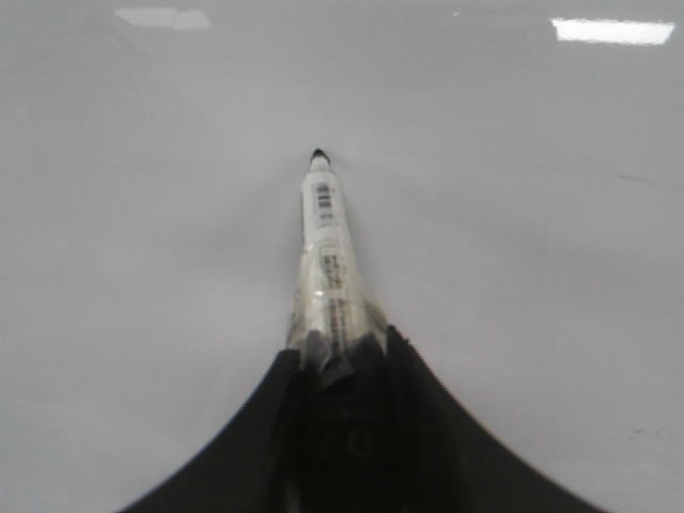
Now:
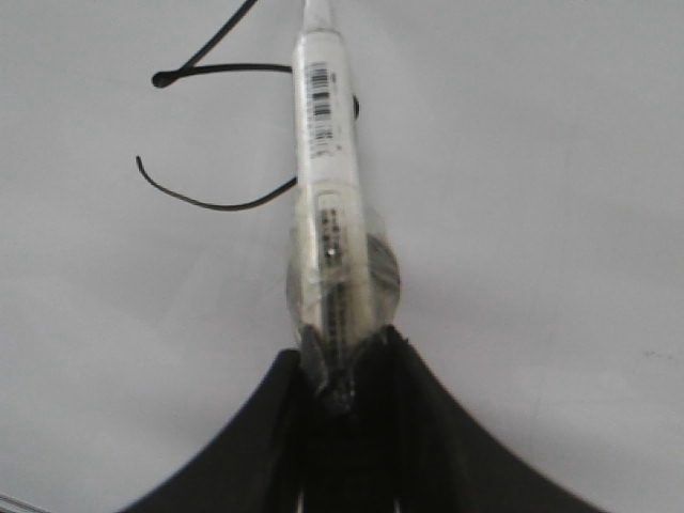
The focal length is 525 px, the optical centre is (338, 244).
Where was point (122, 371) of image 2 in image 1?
hidden
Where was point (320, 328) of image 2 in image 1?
moved
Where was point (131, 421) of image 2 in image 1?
out of view
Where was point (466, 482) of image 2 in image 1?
on the gripper
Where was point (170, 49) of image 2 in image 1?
[228, 221]
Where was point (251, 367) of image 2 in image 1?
hidden
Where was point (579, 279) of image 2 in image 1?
[566, 377]
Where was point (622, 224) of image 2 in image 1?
[591, 331]
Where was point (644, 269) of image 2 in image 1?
[617, 366]
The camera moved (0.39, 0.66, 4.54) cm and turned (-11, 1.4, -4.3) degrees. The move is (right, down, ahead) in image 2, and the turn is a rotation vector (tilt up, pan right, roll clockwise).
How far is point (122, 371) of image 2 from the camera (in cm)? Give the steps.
Match in image 1: hidden, so can't triangulate
Estimated depth ≈ 25.9 cm
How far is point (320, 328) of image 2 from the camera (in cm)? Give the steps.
Match in image 1: it moved, so can't triangulate
Estimated depth ≈ 10.6 cm
